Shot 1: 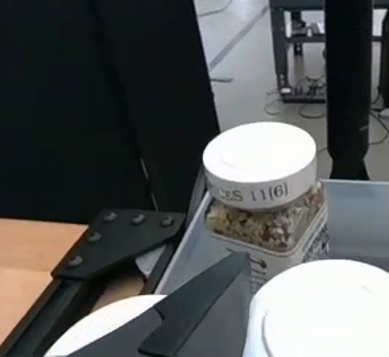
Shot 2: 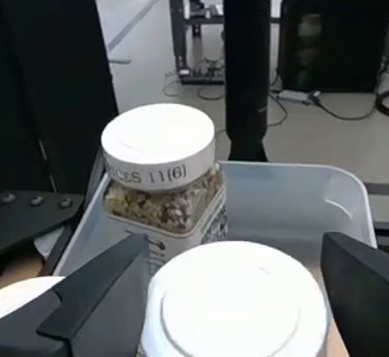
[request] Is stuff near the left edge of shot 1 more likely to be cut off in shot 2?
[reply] yes
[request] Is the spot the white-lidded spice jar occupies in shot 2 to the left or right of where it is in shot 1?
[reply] left
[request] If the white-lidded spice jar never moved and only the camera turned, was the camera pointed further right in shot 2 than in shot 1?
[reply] yes
